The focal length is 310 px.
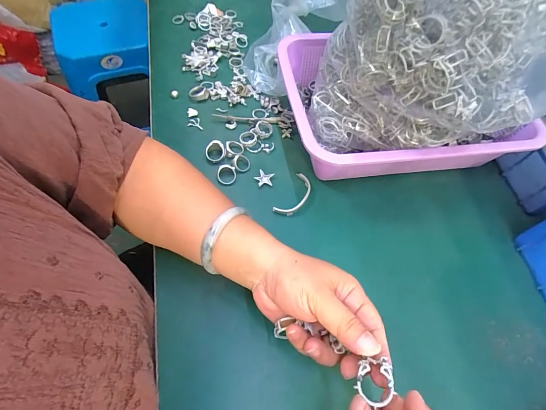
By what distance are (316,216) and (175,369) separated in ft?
0.714

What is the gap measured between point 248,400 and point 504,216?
0.386m

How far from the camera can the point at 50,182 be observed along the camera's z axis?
0.744 feet

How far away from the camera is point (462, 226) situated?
0.386m

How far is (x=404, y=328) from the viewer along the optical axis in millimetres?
321

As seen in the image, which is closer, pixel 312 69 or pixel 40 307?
pixel 40 307

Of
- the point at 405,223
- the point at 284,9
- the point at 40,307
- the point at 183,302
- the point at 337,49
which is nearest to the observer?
the point at 40,307

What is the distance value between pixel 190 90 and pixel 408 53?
11.99 inches

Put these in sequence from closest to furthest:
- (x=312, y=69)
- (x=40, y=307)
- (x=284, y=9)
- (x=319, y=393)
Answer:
1. (x=40, y=307)
2. (x=319, y=393)
3. (x=312, y=69)
4. (x=284, y=9)

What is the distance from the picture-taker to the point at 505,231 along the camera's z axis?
39.1 centimetres

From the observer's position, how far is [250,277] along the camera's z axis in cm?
26.4

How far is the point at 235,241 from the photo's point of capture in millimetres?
267

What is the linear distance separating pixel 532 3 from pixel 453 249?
1.883 feet

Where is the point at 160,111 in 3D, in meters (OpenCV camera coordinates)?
(-0.157, -0.132, 0.431)

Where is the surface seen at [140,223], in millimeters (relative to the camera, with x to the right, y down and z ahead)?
(-128, 18, 296)

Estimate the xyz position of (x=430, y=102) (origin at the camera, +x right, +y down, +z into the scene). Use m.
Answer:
(0.139, -0.090, 0.271)

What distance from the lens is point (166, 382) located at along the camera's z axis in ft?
0.893

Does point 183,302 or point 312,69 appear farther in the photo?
point 312,69

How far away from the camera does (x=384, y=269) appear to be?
13.81 inches

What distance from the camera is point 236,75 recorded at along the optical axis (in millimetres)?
478

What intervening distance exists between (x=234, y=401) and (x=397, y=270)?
0.217 meters

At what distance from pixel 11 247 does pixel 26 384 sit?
74 millimetres

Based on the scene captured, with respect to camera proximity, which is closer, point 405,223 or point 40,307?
point 40,307
